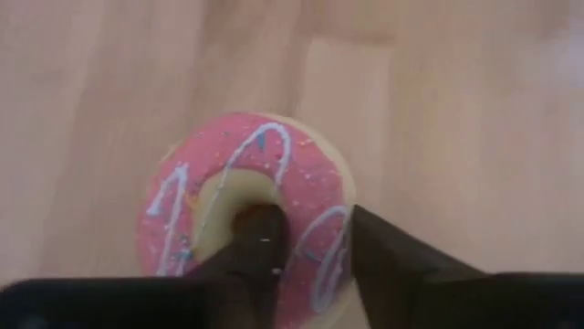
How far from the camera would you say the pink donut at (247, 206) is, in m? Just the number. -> 0.097
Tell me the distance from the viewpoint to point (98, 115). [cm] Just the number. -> 12.9
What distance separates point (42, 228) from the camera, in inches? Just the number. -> 4.7
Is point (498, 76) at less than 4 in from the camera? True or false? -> false
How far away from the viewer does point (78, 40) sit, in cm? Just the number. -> 13.5
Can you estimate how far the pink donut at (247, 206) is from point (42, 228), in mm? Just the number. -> 89
